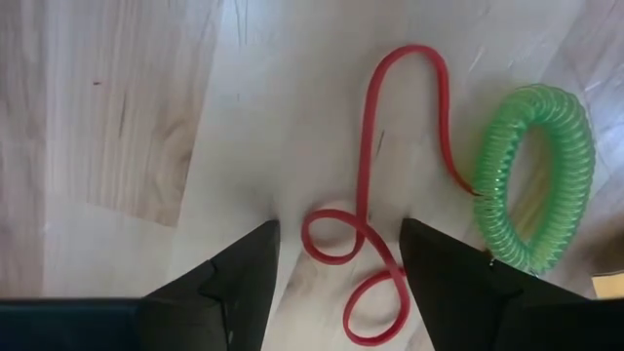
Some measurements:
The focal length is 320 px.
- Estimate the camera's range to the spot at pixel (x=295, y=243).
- Around 11.0cm
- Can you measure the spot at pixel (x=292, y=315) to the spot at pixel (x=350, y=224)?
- Around 4.7cm
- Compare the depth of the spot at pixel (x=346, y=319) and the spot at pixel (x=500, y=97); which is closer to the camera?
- The spot at pixel (x=500, y=97)
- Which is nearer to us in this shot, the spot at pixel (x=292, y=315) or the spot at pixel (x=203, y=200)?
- The spot at pixel (x=203, y=200)
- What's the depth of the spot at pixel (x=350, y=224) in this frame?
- Around 10.6cm
